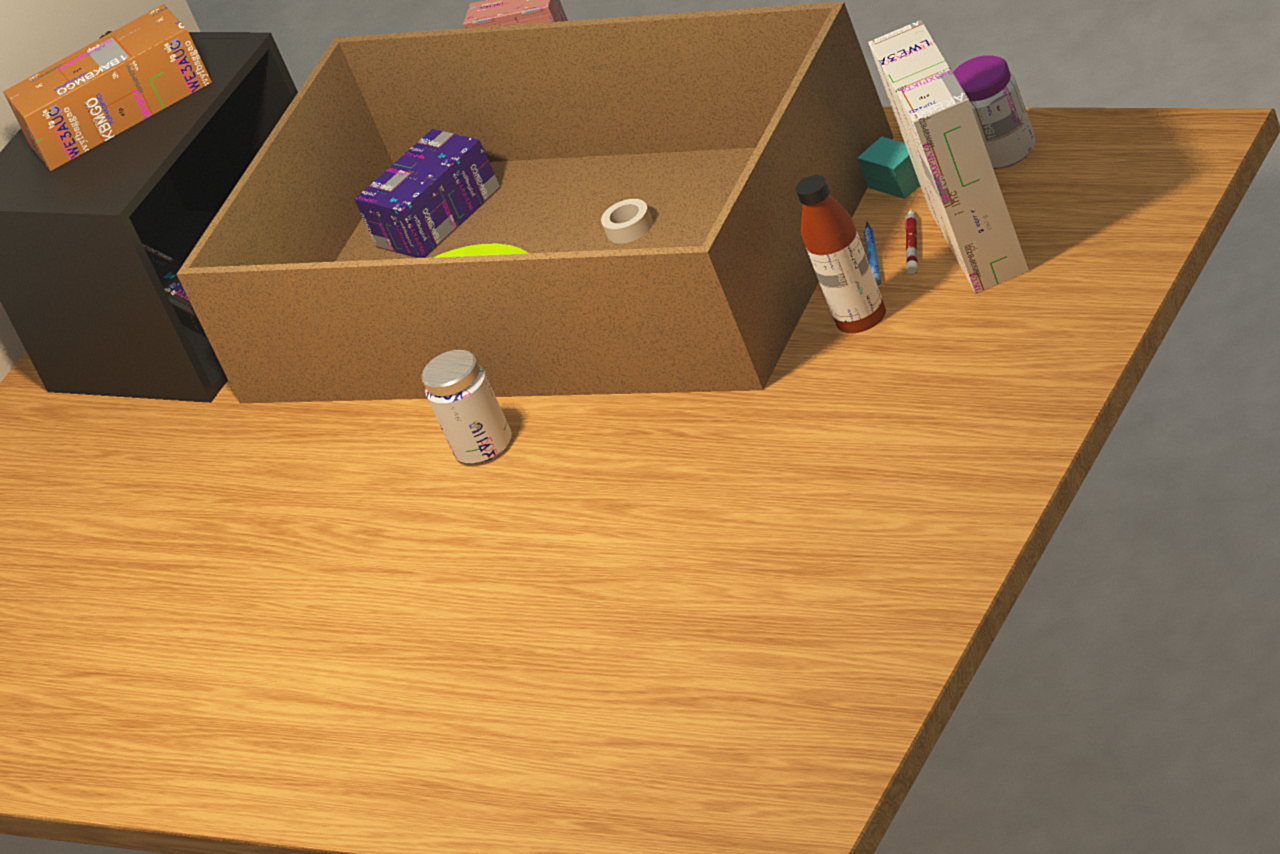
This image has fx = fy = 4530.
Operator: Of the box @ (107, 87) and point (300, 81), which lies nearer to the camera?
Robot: box @ (107, 87)
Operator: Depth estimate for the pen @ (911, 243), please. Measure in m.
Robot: 4.44
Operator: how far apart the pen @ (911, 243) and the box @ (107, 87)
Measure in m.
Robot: 0.84
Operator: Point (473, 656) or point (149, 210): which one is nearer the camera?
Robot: point (473, 656)
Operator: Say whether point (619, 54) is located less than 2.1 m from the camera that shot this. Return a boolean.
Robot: false
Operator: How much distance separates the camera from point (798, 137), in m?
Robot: 4.42
